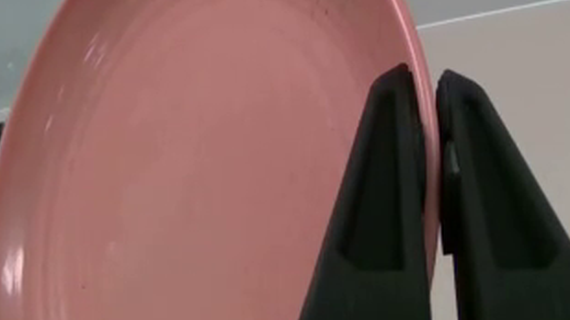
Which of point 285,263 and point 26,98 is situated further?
point 26,98

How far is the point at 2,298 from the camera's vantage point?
209 mm

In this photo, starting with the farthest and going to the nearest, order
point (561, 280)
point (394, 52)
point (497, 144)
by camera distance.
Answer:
point (394, 52) > point (497, 144) > point (561, 280)

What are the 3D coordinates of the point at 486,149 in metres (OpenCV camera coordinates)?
(0.033, -0.001, 0.095)

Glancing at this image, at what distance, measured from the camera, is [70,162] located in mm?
216

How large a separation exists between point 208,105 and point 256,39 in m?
0.026

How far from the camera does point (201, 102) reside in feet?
0.613

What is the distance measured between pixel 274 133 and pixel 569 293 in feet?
0.345

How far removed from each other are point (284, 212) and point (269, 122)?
0.026 m

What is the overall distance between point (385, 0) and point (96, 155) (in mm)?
124

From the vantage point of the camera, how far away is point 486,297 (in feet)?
0.237

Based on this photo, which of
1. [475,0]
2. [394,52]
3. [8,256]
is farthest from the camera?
[475,0]

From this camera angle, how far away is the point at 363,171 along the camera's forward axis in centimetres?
9.4

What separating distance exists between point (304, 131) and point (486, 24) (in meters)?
0.636

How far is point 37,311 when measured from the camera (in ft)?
0.674

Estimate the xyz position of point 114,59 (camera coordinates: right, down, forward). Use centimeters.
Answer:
(-5.7, -3.4, 21.0)

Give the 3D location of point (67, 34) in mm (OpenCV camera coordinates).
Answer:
(-73, -43, 213)

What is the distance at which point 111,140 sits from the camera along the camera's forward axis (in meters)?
0.209

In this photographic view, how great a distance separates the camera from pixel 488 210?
0.085 metres

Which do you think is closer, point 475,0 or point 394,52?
point 394,52

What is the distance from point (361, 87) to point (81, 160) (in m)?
0.112

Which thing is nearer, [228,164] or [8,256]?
[228,164]

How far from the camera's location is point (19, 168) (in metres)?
0.217
